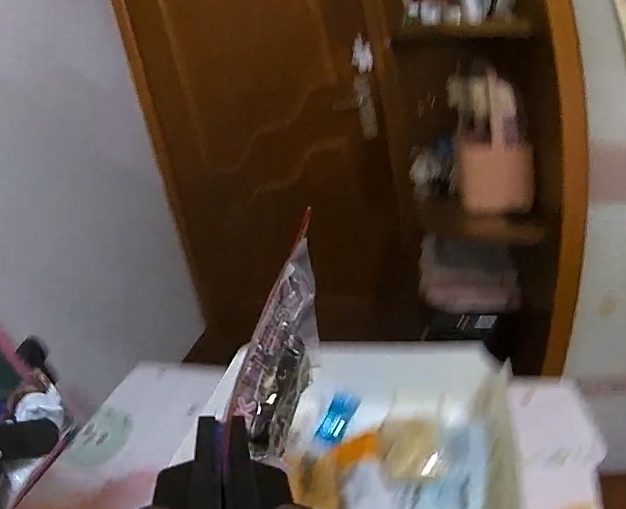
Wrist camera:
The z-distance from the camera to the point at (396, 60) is 1274 millimetres.
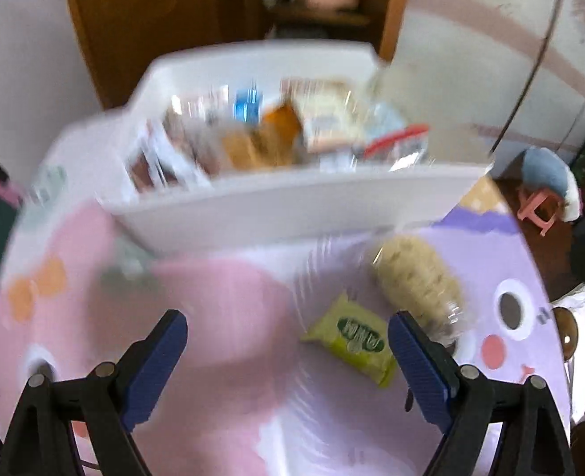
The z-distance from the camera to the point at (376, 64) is 315 millimetres.
